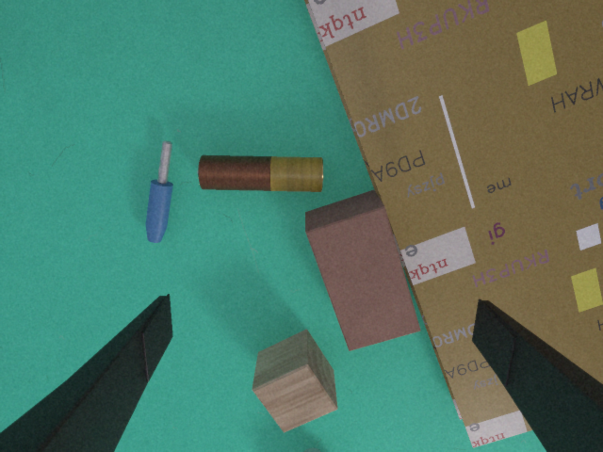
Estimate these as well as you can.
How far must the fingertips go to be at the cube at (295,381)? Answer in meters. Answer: 0.053 m
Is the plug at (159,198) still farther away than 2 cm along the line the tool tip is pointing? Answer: yes
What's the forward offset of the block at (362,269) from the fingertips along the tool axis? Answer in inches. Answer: 0.9 in
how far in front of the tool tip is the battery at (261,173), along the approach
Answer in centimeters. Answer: 3.5 cm
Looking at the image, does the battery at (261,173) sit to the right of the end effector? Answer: no
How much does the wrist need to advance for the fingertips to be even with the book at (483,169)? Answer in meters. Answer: 0.029 m
